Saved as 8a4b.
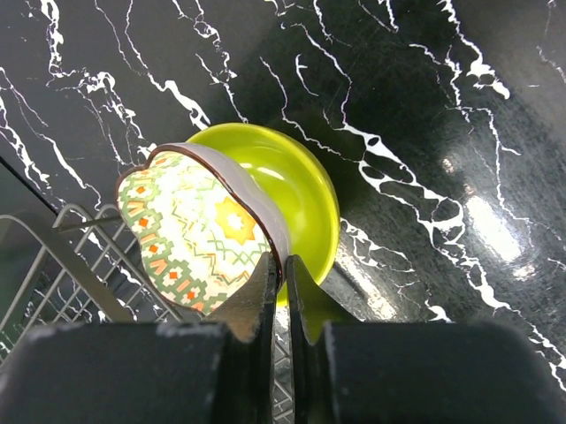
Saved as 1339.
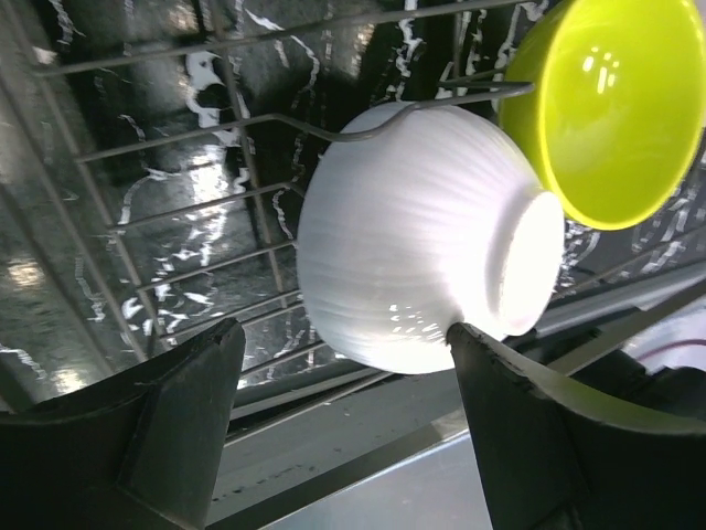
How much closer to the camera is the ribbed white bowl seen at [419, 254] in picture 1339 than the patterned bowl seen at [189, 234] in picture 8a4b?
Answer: 47 mm
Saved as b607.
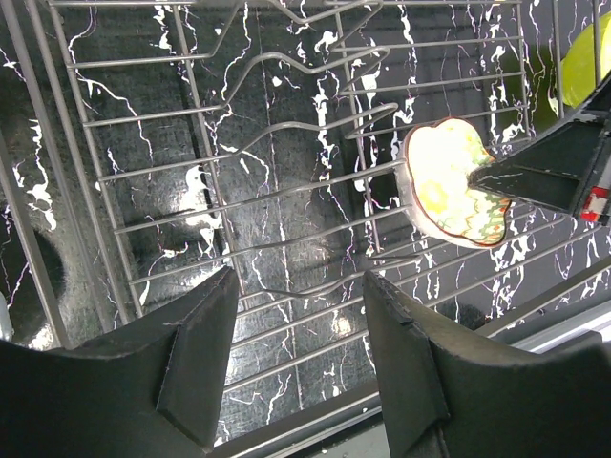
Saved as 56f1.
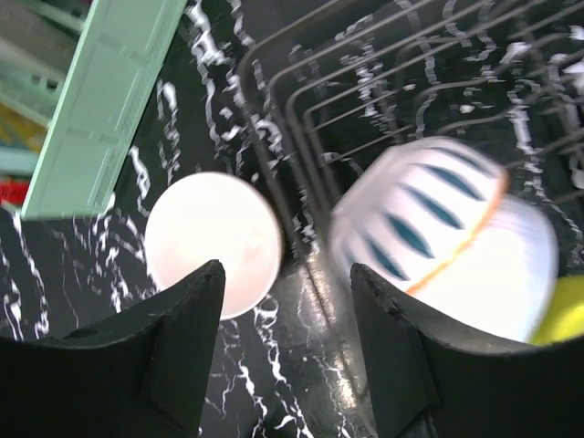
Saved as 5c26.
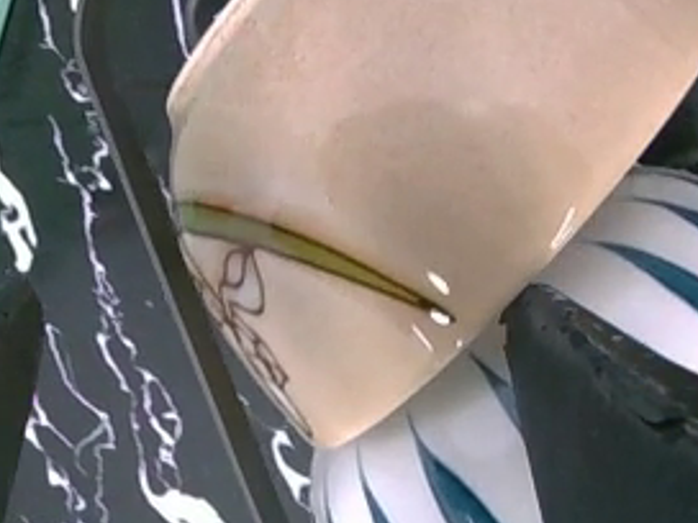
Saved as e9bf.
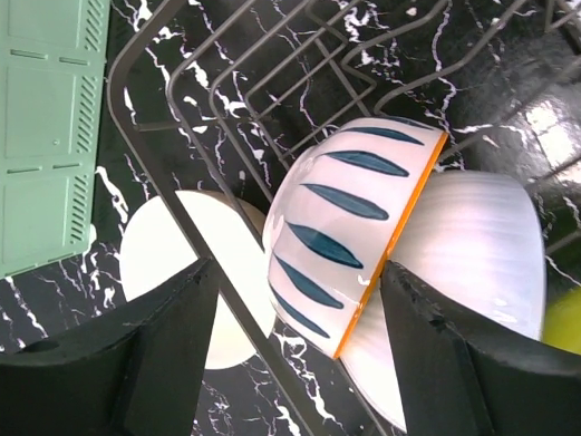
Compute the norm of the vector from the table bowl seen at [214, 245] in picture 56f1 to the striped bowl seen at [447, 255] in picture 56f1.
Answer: approximately 188 mm
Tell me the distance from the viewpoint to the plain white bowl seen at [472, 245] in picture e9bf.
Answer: approximately 138 mm
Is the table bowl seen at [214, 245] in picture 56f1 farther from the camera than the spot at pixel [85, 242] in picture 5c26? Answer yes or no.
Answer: no
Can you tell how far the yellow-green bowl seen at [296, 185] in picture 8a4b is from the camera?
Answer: approximately 210 mm
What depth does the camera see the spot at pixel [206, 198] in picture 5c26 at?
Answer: approximately 164 mm
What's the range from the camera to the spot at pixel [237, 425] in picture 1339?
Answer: approximately 299 mm
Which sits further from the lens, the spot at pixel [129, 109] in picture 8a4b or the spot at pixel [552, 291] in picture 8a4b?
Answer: the spot at pixel [129, 109] in picture 8a4b
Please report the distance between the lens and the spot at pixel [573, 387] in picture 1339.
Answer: approximately 89 mm
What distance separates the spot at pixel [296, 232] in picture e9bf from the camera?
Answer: approximately 158 mm
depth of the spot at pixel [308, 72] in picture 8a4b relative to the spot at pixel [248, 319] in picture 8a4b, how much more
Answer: approximately 135 mm
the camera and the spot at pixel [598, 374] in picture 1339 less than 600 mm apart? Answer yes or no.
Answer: yes
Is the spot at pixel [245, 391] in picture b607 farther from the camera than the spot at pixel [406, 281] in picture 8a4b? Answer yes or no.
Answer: yes
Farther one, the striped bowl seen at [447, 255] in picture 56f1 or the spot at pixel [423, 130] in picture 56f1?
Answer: the spot at pixel [423, 130] in picture 56f1
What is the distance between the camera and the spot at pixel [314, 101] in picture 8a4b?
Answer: approximately 218 mm
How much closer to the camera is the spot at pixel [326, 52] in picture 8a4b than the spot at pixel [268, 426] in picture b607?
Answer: 75 mm
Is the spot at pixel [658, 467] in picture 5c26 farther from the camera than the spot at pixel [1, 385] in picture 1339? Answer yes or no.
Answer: no
